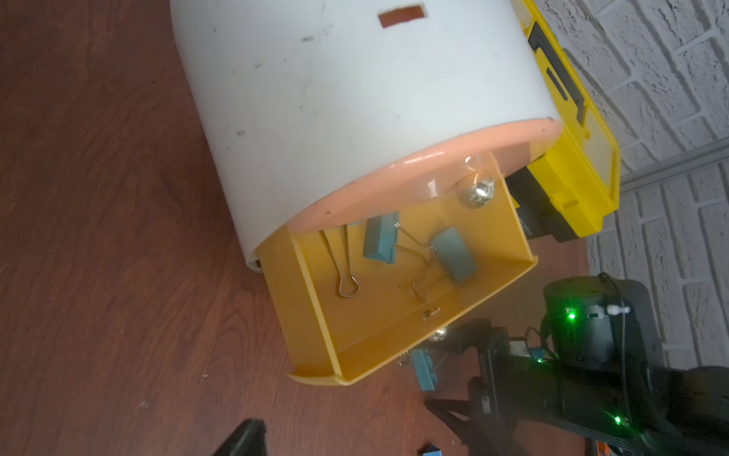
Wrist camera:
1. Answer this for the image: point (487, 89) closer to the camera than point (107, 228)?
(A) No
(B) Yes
B
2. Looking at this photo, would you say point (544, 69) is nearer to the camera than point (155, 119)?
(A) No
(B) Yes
A
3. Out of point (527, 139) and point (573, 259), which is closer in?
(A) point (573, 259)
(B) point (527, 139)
B
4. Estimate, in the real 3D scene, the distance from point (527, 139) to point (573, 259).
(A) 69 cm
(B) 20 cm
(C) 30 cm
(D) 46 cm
A
